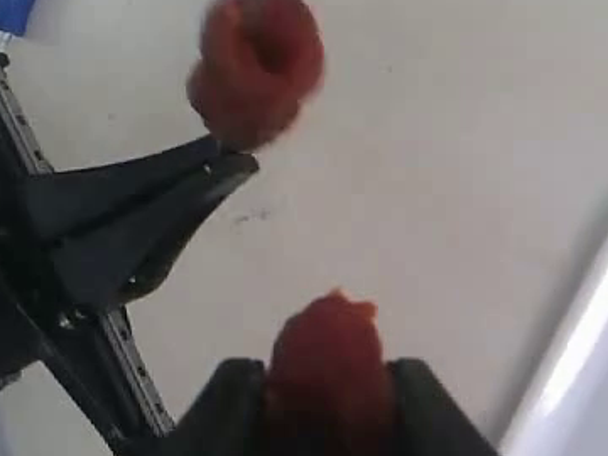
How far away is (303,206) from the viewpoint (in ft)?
1.59

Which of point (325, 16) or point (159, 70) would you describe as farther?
point (159, 70)

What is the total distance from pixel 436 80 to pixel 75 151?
51.7 cm

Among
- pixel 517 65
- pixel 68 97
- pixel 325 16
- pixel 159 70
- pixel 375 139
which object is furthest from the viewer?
pixel 68 97

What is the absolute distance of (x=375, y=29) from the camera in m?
0.46

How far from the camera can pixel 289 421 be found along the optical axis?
99 mm

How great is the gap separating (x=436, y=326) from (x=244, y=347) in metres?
0.16

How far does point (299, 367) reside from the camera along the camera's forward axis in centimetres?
9.9

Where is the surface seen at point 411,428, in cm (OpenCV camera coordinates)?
(1.2, 2.3, 9.6)

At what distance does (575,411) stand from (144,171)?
18.1cm

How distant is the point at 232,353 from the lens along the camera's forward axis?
0.51 m

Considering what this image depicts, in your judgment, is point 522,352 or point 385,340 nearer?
point 522,352

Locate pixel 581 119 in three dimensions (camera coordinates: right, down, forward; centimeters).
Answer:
(11.2, -4.4, 33.4)

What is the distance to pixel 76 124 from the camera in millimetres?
852

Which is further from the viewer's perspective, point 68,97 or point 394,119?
point 68,97

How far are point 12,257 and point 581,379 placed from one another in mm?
202

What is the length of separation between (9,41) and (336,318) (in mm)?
1170

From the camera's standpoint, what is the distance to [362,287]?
1.394ft

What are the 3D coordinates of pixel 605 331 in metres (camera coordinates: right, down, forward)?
(0.109, 0.037, 0.303)

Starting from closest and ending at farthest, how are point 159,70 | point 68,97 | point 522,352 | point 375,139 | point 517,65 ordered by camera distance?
point 522,352 < point 517,65 < point 375,139 < point 159,70 < point 68,97

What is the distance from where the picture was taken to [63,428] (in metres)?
0.71

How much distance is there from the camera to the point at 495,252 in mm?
357
